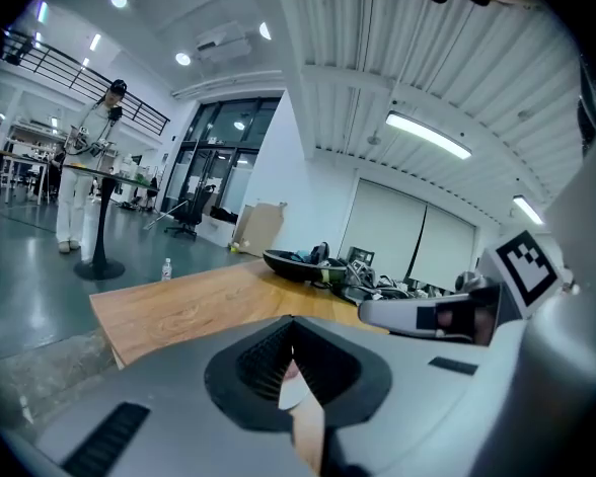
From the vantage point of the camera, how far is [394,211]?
3.112 metres

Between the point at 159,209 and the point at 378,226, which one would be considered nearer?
the point at 378,226

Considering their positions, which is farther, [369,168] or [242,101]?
[242,101]

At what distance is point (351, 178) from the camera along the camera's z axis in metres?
3.126

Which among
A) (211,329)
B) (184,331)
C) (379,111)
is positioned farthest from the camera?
(379,111)

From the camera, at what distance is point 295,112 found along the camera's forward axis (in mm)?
1866

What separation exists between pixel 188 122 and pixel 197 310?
259.20 inches

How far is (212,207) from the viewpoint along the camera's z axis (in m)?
3.279

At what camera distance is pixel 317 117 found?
7.002 feet

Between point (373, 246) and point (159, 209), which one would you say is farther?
point (159, 209)

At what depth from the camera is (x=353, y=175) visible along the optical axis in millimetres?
3117

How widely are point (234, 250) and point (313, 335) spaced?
3.264 meters

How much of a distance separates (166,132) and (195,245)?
199.11 inches

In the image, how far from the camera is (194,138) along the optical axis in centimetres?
401.8

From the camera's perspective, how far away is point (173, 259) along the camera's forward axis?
164.9 centimetres

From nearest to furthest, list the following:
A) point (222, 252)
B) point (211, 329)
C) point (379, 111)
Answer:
point (211, 329) < point (379, 111) < point (222, 252)

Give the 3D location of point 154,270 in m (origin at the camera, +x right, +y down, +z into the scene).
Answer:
(-1.513, 0.346, 1.231)

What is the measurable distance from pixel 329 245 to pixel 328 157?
195.9 centimetres

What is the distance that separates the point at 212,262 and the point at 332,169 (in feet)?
9.777

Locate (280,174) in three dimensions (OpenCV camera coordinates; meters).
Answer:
(-0.395, -1.455, 3.308)

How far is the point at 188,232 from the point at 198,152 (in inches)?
122.63

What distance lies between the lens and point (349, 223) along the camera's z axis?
3.220 metres

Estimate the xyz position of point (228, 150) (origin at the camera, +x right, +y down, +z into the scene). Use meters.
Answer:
(-2.011, -2.597, 3.868)
